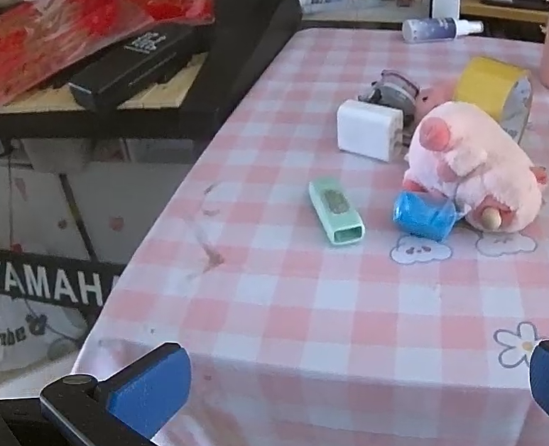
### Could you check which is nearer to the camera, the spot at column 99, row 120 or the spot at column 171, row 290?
spot at column 171, row 290

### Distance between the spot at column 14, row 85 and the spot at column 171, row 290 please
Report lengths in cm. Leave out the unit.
46.8

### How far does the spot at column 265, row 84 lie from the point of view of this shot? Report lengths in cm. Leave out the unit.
60.9

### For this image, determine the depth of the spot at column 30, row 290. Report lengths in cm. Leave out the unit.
103.6

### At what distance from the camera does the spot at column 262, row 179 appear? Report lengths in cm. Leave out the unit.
45.2

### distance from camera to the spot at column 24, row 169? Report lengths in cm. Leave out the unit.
119.7

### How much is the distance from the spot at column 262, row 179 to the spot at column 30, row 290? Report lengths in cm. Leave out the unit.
79.6

